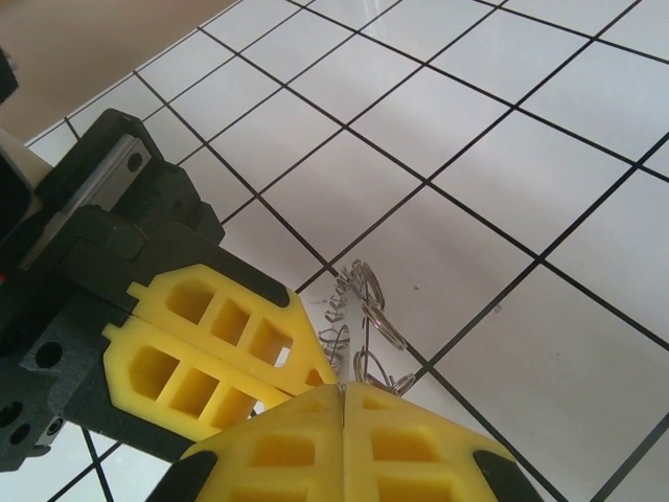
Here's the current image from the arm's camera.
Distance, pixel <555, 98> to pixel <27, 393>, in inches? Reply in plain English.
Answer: The distance from pixel <555, 98> to pixel <27, 393> is 14.7 in.
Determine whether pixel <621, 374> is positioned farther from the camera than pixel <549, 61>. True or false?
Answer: False
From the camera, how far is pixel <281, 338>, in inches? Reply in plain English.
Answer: The camera is separated from pixel <281, 338> by 4.6 in.
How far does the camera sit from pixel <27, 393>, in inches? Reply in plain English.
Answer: Pixel <27, 393> appears at a camera distance of 4.2 in.
